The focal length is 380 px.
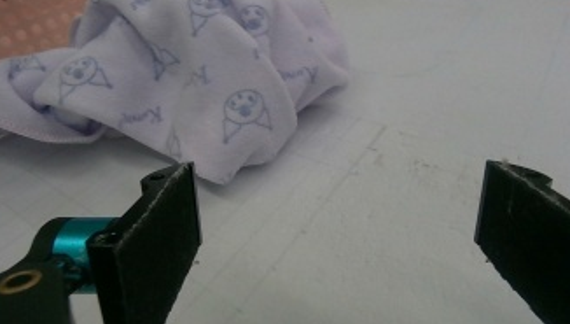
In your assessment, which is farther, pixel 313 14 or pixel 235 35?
pixel 313 14

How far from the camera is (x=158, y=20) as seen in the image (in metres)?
0.213

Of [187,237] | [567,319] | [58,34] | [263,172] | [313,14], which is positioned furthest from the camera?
[58,34]

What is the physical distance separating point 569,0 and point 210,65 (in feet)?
1.121

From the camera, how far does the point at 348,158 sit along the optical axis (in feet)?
0.727

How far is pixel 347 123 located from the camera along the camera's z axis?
0.813ft

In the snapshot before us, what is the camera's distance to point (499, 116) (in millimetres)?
229

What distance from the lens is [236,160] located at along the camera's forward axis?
21.2 cm

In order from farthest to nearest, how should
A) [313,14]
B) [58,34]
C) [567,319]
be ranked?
[58,34], [313,14], [567,319]

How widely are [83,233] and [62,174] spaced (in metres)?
0.209

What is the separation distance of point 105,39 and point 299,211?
0.495ft

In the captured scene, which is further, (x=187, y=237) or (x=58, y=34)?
(x=58, y=34)

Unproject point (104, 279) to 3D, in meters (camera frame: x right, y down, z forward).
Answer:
(-0.030, 0.020, 0.064)

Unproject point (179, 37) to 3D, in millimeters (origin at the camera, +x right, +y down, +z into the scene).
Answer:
(-58, -68, 211)

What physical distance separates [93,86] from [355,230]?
0.167 m

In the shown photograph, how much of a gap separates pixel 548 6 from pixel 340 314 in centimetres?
35.1

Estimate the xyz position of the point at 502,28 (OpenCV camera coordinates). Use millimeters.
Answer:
(186, -113, 318)

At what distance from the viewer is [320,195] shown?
0.202 meters

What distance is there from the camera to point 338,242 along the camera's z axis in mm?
178

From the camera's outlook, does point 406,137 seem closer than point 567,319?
No

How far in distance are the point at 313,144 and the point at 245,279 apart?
9.8 cm

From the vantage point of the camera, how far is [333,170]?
0.706ft

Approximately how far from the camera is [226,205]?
8.17 inches
